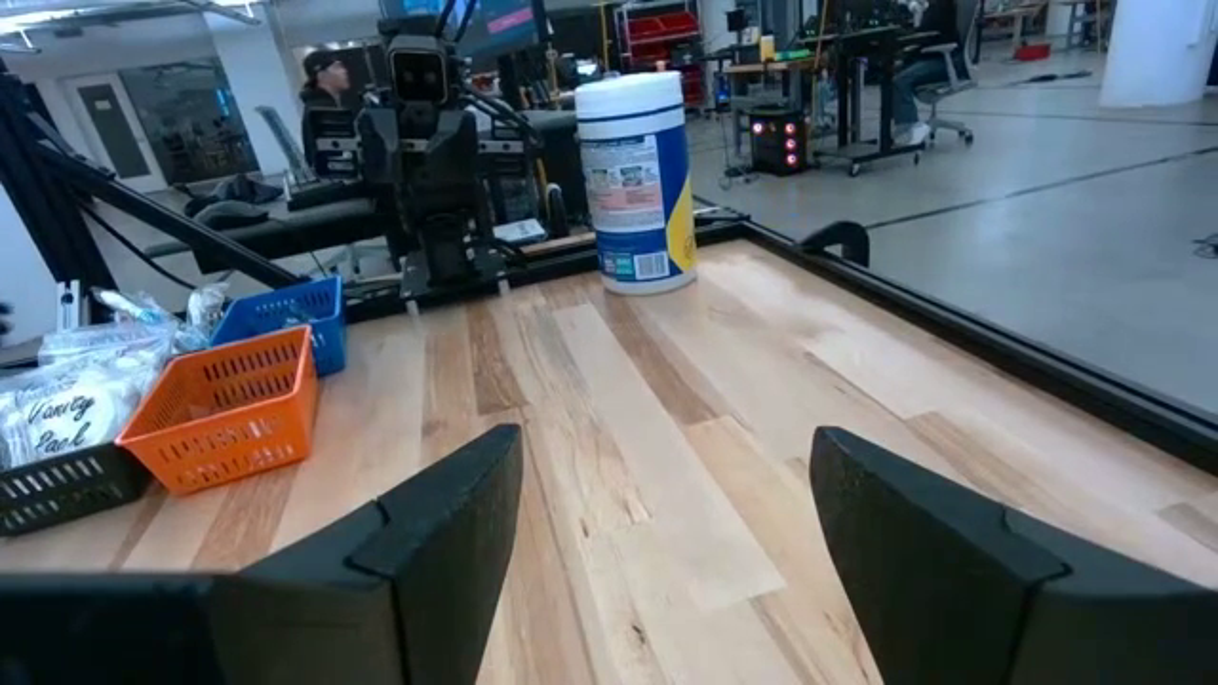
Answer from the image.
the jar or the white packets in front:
white packets
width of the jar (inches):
4.1
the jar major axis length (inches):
8.4
